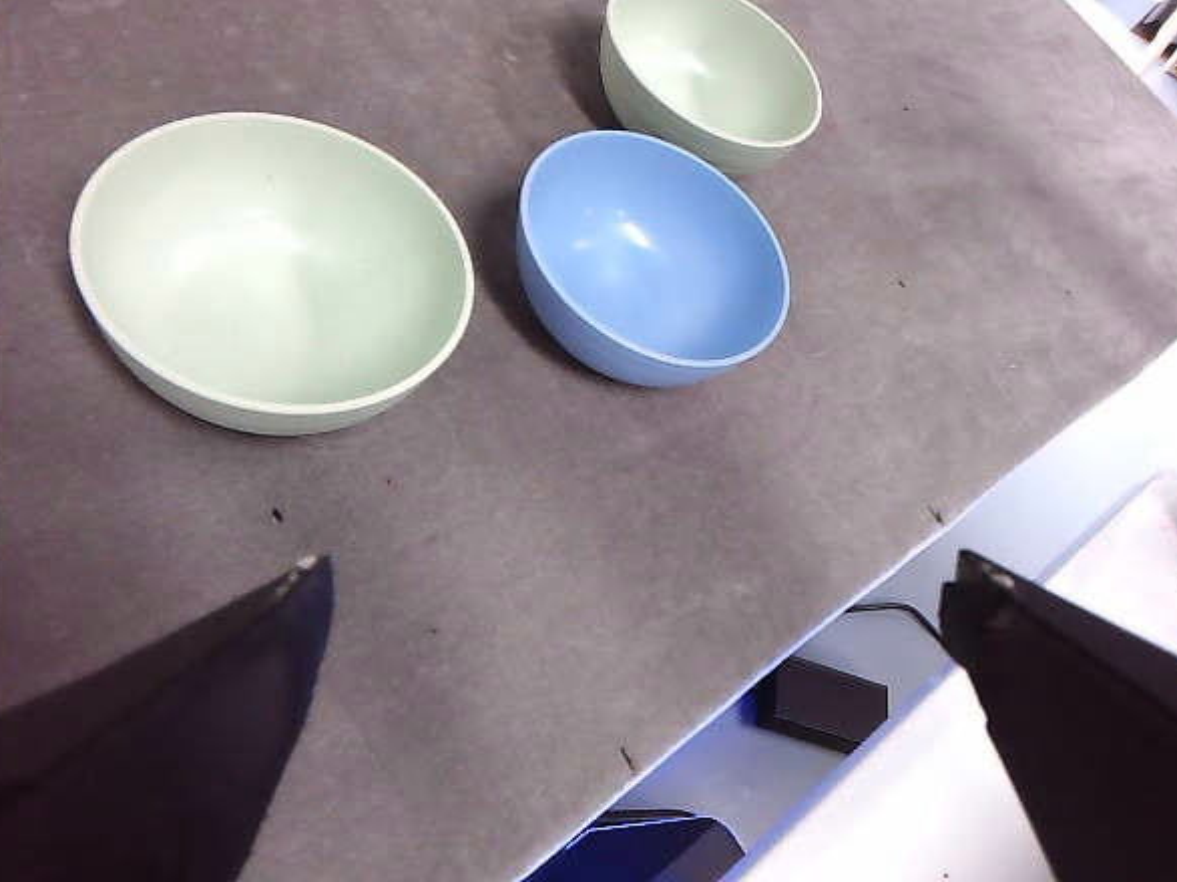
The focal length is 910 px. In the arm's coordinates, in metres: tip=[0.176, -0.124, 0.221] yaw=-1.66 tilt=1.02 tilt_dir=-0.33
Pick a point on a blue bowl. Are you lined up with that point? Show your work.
Blue bowl: at (653, 264)
Where the gripper would land if it went straight down: (394, 846)
Error right in the image ≈ 0.090 m
Error up in the image ≈ 0.286 m
Image right, in the arm's axes = (cos(yaw), sin(yaw)) = (cos(-1.66), sin(-1.66)) = (-0.089, -0.996)
Image up, in the arm's axes = (-sin(yaw), cos(yaw)) = (0.996, -0.089)
Move = error right · image right + error up · image up = 0.090 · (-0.089, -0.996) + 0.286 · (0.996, -0.089) = (0.277, -0.115) m
Goal = tip + move = (0.176, -0.124) + (0.277, -0.115) = (0.453, -0.239) m
Length of the move = √(0.277² + (-0.115)²) = 0.300 m
Lined up (within 0.02 m)? 0.300 ≥ 0.02, so no
